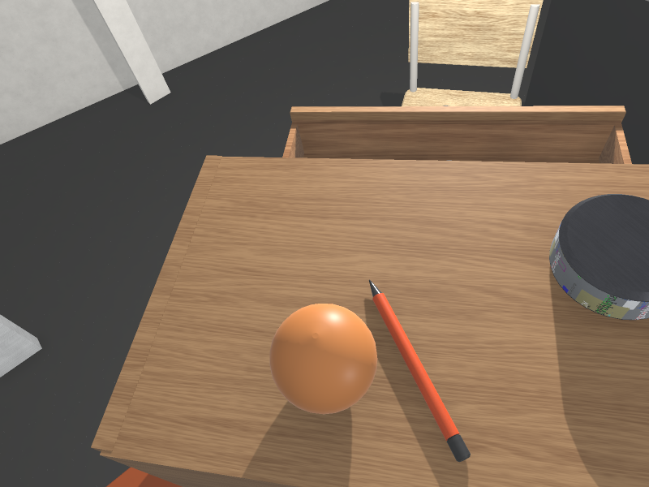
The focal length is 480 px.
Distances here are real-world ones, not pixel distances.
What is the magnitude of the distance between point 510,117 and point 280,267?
389 millimetres

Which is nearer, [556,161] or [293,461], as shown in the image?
[293,461]

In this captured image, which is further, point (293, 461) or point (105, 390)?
point (105, 390)

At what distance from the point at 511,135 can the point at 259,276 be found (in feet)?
1.338

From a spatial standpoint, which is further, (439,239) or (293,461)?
(439,239)

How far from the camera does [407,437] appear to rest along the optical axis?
29.6cm

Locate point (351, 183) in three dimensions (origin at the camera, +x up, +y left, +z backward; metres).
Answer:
(0.052, -0.024, -0.418)

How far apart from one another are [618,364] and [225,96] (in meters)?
2.768

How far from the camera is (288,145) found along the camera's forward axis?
2.069ft

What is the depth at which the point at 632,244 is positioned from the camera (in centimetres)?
31.0

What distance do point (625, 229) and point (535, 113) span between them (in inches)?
12.41

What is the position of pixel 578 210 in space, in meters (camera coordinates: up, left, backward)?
(0.023, -0.176, -0.330)

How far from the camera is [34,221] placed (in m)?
2.431

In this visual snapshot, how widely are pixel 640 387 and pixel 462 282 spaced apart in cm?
12.4

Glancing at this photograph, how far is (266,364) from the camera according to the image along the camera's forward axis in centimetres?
33.5

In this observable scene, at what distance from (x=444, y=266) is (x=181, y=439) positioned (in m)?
0.220

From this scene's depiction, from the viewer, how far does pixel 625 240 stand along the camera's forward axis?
12.30 inches

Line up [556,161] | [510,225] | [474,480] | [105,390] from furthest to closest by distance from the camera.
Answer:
1. [105,390]
2. [556,161]
3. [510,225]
4. [474,480]

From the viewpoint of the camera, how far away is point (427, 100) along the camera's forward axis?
6.113 ft

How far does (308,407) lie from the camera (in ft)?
0.905

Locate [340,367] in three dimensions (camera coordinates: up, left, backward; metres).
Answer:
(-0.069, -0.009, -0.265)

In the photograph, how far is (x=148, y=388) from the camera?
1.106 ft

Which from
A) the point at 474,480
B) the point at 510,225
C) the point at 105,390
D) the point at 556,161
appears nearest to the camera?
the point at 474,480
